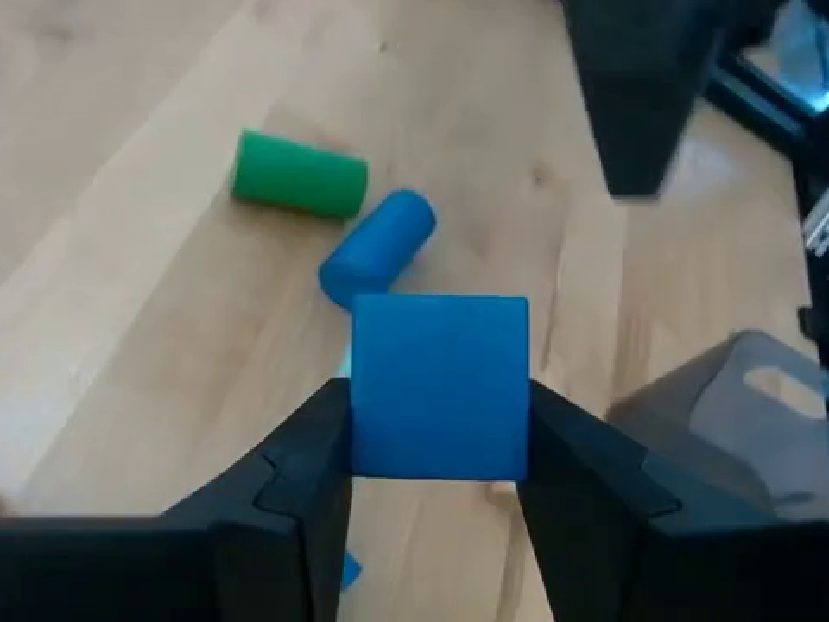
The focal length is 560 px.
### In the OpenGL convention, where the camera looks down the negative z axis, which object has a z value nearer to zero, the green cylinder at [294, 175] or the blue cube at [439, 374]?
the blue cube

### Which side of the green cylinder at [294, 175], right or left in the camera view, faces away from the blue cube at [439, 374]?
left

### So that the arms' paths don't cross, which object should the left-hand arm in the image handle, the green cylinder at [294, 175] or the blue cube at [439, 374]?
the green cylinder

